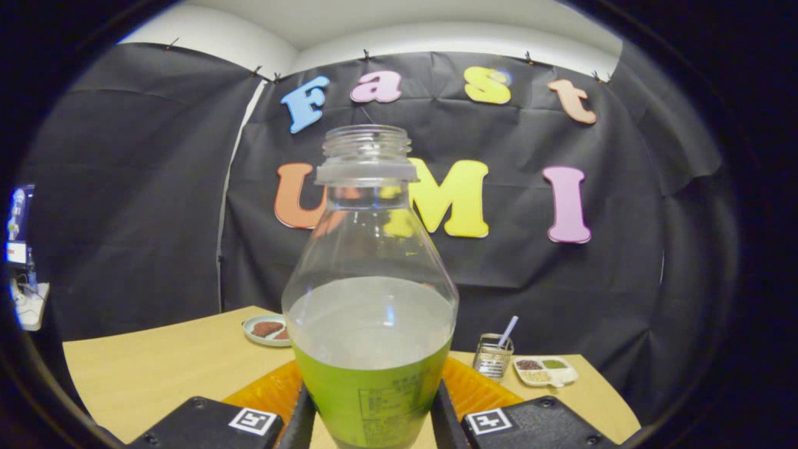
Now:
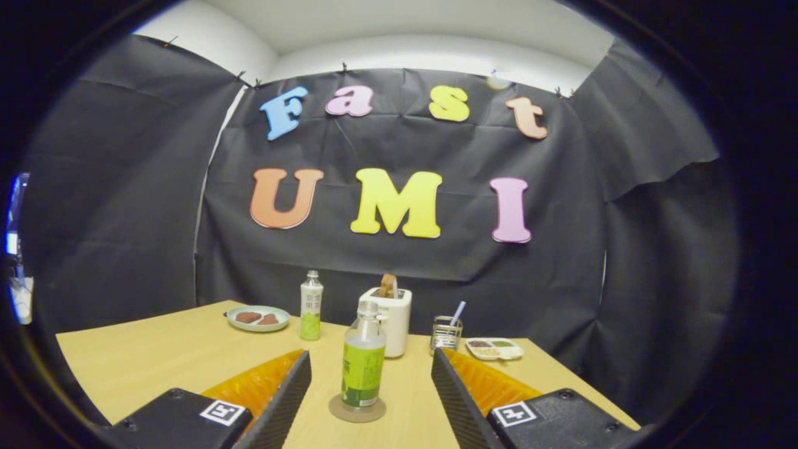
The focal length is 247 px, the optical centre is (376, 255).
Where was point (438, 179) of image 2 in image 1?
[483, 169]
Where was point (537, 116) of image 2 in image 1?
[583, 100]
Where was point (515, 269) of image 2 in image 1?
[570, 273]
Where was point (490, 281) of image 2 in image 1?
[544, 289]
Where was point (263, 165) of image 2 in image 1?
[287, 160]
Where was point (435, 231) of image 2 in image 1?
[482, 229]
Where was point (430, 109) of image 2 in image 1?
[467, 92]
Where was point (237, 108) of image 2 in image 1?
[257, 103]
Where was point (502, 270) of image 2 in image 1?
[557, 275]
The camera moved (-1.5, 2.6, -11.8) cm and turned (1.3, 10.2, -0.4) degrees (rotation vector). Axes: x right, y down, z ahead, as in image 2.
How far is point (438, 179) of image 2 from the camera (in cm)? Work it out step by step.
Same point in image 1: (483, 169)
Lens distortion: too large to triangulate
Depth ≈ 84.0 cm
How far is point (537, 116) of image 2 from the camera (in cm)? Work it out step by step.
Same point in image 1: (583, 100)
Lens distortion: too large to triangulate
Depth ≈ 73.5 cm
